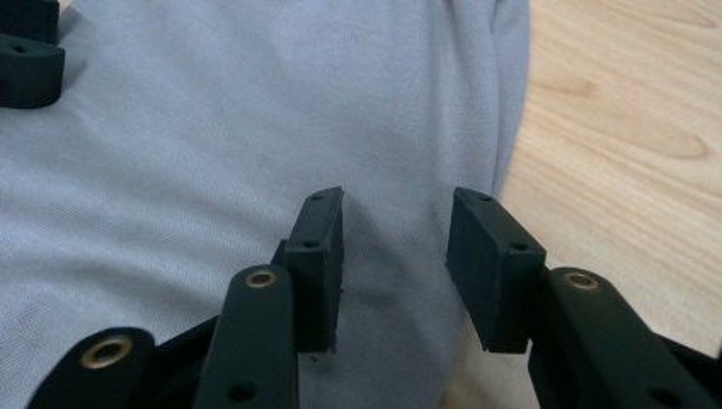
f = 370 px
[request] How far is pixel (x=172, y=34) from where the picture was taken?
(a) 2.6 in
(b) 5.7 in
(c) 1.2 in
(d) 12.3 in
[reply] b
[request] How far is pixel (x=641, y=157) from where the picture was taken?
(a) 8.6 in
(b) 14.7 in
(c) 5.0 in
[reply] c
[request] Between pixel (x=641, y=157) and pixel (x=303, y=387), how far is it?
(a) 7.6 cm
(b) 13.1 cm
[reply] b
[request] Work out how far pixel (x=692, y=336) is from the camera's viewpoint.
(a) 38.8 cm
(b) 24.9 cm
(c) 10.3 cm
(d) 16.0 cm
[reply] c
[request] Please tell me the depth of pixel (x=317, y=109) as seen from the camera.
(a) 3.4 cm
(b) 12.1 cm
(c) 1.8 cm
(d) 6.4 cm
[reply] b
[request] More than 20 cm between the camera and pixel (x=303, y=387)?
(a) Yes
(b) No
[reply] b
